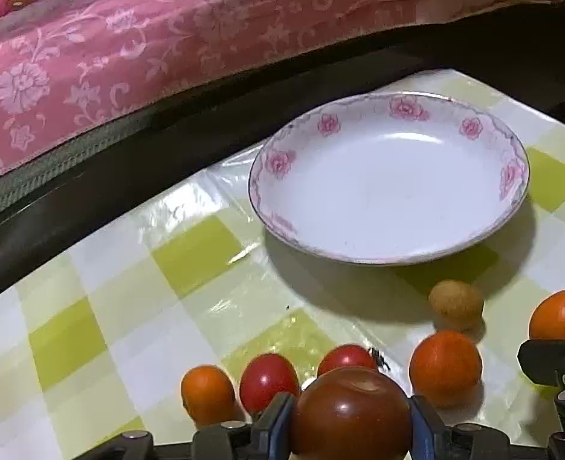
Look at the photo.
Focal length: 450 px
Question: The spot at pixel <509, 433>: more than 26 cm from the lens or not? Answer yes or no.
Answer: no

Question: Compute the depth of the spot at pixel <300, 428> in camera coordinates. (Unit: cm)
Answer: That's 12.5 cm.

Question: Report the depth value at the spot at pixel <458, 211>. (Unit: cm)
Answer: Close to 27.4 cm.

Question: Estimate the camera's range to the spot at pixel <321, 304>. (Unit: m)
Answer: Depth: 0.256 m.

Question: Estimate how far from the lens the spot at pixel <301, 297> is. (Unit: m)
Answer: Estimated at 0.264 m.

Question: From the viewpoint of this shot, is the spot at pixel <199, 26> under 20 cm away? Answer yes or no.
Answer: no

